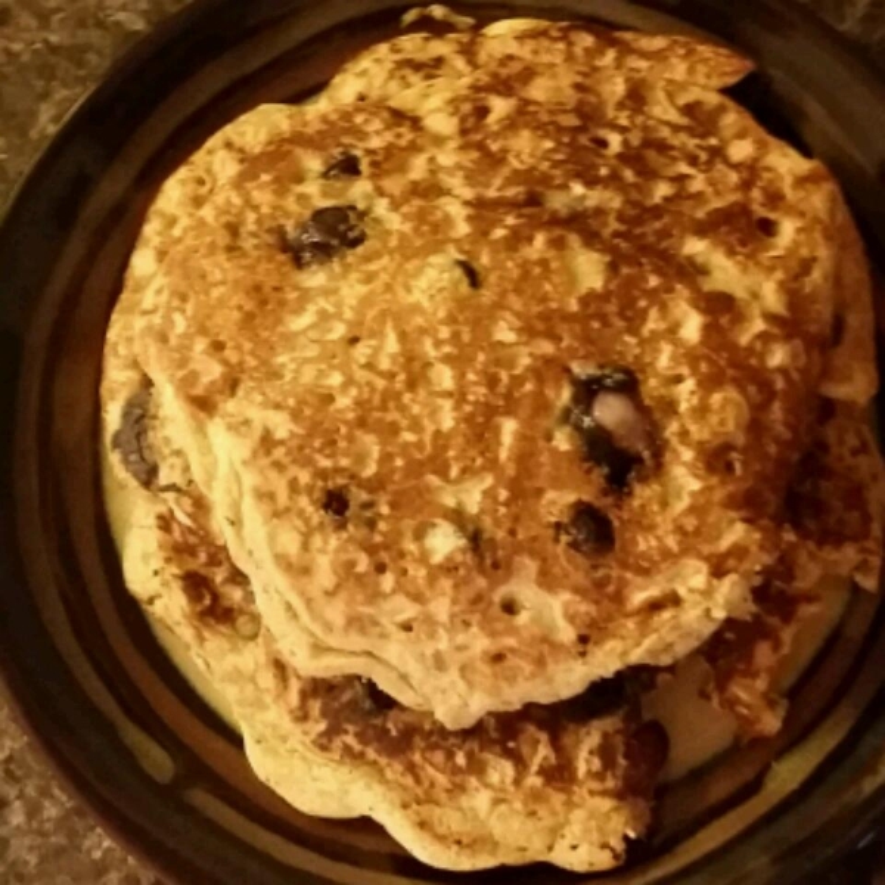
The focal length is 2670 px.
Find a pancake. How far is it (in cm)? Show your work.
Location: (484, 390)
Opposite edges: (213, 502), (838, 201)
Size in the image = sqrt((838 - 213)^2 + (502 - 201)^2) = 694 px
Real size ≈ 13.3 cm
Depth = focal length * real size / size in the image = 2670 * 13.3 / 694 = 51.2 cm
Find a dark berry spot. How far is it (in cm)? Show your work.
Location: (599, 434)
Opposite edges: (596, 372), (615, 488)
Size in the image = sqrt((615 - 596)^2 + (488 - 372)^2) = 118 px
Real size ≈ 2.2 cm
Depth = focal length * real size / size in the image = 2670 * 2.2 / 118 = 49.8 cm
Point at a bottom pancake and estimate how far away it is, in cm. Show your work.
Location: (394, 745)
Opposite edges: (124, 573), (624, 842)
Size in the image = sqrt((624 - 124)^2 + (842 - 573)^2) = 568 px
Real size ≈ 11.1 cm
Depth = focal length * real size / size in the image = 2670 * 11.1 / 568 = 52.2 cm
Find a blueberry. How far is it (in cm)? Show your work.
Location: (136, 438)
Opposite edges: (139, 484), (145, 379)
Size in the image = sqrt((145 - 139)^2 + (484 - 379)^2) = 105 px
Real size ≈ 2.1 cm
Depth = focal length * real size / size in the image = 2670 * 2.1 / 105 = 53.4 cm
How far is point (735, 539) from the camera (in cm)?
49.8
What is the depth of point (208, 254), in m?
0.53
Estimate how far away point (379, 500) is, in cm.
50.7
